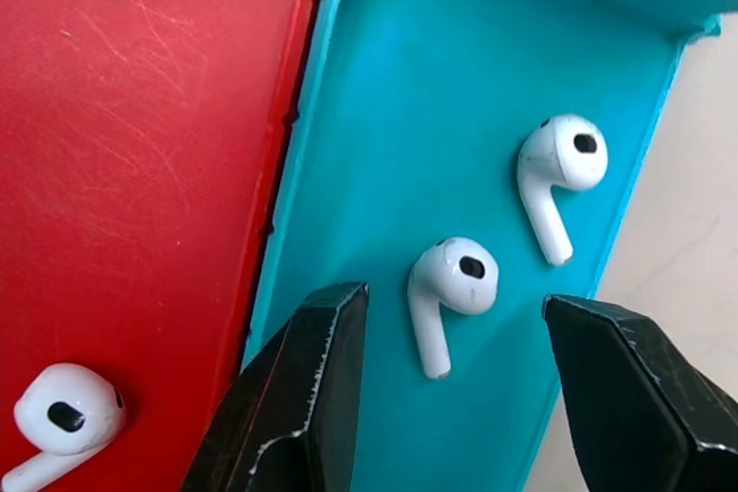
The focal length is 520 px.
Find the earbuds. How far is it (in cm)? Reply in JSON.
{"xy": [450, 290], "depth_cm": 9.8}
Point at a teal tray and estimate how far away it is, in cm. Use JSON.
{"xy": [437, 117], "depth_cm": 10.0}
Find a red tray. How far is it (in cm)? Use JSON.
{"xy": [134, 156], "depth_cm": 9.1}
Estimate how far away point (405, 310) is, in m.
0.107
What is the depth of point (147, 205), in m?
0.093
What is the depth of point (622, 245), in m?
0.114
